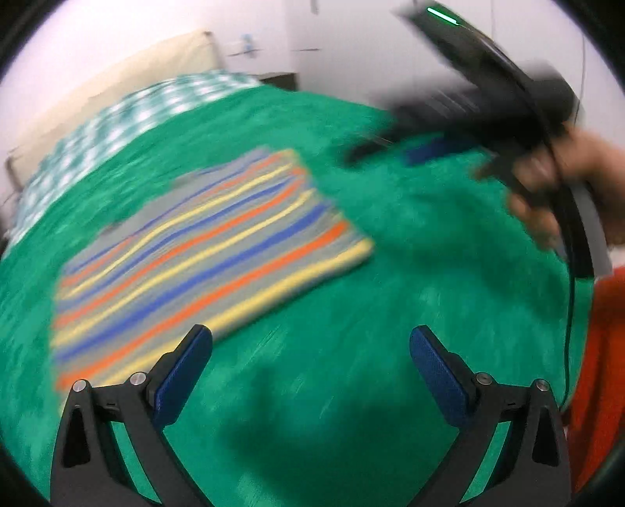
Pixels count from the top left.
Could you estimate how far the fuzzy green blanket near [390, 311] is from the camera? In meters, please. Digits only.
0.188
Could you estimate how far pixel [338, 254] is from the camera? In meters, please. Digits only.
0.218
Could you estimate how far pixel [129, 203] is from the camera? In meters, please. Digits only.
0.349
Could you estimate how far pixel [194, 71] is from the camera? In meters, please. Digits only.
1.055
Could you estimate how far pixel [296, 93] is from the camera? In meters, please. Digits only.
0.631
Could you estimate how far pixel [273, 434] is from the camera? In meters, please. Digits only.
0.136
